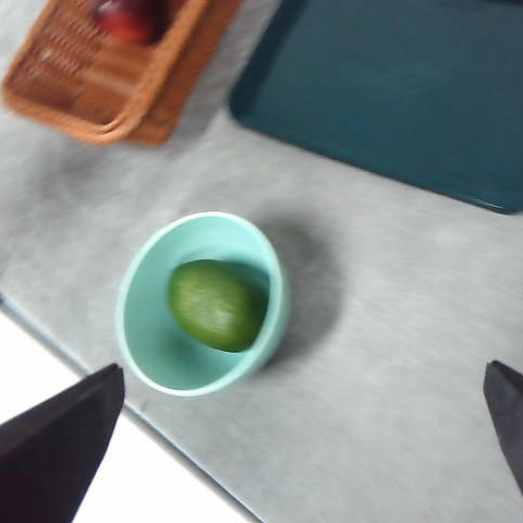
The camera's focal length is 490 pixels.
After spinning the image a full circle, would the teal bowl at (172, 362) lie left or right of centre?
left

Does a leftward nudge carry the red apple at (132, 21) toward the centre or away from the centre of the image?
away from the centre

